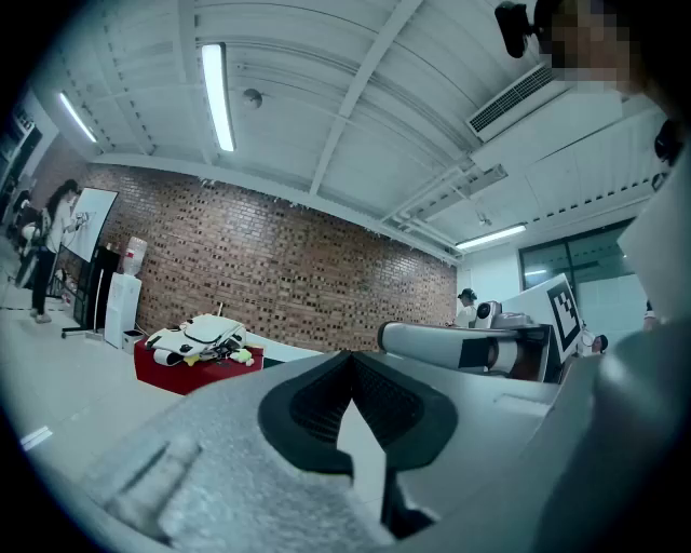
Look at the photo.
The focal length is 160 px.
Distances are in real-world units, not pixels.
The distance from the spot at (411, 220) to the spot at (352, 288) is 4.5 ft.
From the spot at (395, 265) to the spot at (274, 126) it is 8.4 ft.
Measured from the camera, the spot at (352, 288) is 7.5 ft away.
